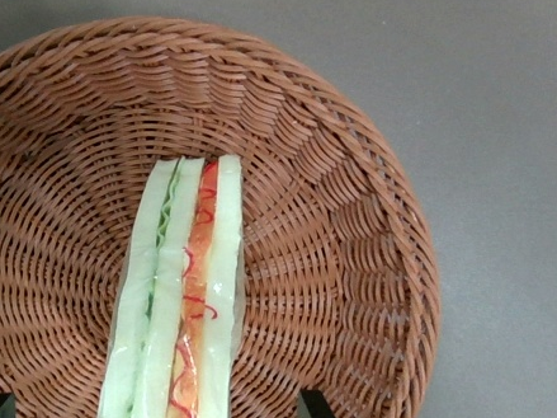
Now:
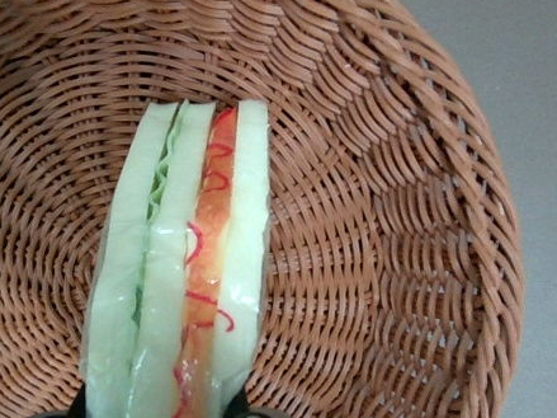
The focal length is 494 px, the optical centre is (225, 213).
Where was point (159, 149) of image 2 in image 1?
[163, 194]
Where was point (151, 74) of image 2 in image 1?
[154, 137]
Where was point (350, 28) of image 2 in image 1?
[292, 98]
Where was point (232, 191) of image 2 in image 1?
[215, 222]
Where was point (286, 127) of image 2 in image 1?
[257, 167]
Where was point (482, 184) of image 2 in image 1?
[400, 200]
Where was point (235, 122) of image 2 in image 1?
[217, 172]
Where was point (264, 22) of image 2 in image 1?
[233, 95]
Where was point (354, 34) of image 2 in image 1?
[295, 102]
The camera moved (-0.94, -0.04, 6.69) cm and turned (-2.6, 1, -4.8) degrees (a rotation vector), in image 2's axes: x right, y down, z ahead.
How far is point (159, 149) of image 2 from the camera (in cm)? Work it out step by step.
Match in image 1: (163, 194)
Lens distortion: small
Without the rotation = (163, 194) rotated by (2.6, -1, 4.8) degrees = (157, 166)
Shift in y = 166 - 149 = 17 px
Pixels from centre = 166 - 213 = -47 px
Depth = (focal length × move down - pixels from centre × move ahead) / shift = (494 × (-0.04) - (-47) × 6.69) / 17 = (-19.76 - (-314.43)) / 17 = 294.67 / 17 = 17.3 cm
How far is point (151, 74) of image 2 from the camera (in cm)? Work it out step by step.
Match in image 1: (154, 137)
Lens distortion: small
Without the rotation = (154, 137) rotated by (2.6, -1, 4.8) degrees = (152, 108)
Shift in y = 108 - 74 = 34 px
Pixels from centre = 108 - 213 = -105 px
Depth = (focal length × move down - pixels from centre × move ahead) / shift = (494 × (-0.04) - (-105) × 6.69) / 34 = (-19.76 - (-702.45)) / 34 = 682.69 / 34 = 20.1 cm
